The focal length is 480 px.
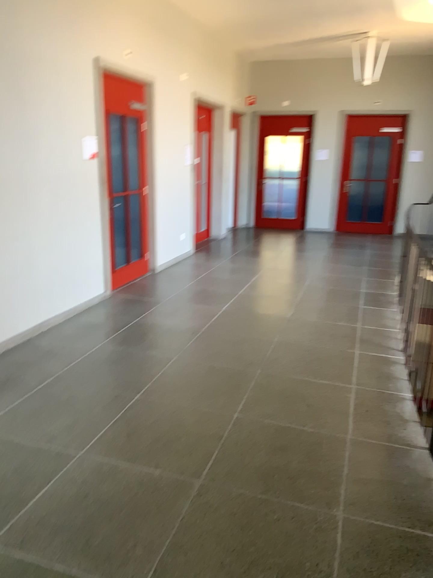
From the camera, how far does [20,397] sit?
3.15 meters

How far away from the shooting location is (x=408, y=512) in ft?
7.29

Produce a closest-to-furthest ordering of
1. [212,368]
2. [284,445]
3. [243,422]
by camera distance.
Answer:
[284,445], [243,422], [212,368]

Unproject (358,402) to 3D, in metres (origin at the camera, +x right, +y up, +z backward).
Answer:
(0.95, -0.79, -3.18)

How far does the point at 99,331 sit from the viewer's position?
172 inches

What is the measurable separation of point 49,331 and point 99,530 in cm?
255

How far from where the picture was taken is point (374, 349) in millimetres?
4051

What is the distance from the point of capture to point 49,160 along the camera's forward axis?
13.7 ft

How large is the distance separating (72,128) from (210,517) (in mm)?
3543

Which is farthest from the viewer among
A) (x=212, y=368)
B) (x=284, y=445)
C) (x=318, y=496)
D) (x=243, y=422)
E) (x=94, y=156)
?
(x=94, y=156)

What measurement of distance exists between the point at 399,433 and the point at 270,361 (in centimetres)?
120

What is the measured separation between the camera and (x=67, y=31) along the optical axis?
13.7 feet

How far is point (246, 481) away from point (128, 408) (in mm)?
966

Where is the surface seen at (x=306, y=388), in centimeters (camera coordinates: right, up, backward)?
(64, -74, -337)

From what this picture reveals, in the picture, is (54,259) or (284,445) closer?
(284,445)

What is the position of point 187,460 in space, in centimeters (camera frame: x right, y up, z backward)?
(-15, -95, -256)

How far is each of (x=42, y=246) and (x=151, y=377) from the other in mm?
1649

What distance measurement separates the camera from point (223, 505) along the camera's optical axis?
2.24 metres

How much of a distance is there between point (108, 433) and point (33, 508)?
25.1 inches

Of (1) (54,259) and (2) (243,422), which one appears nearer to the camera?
(2) (243,422)

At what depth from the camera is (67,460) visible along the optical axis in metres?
2.52

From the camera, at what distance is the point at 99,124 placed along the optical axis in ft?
15.7
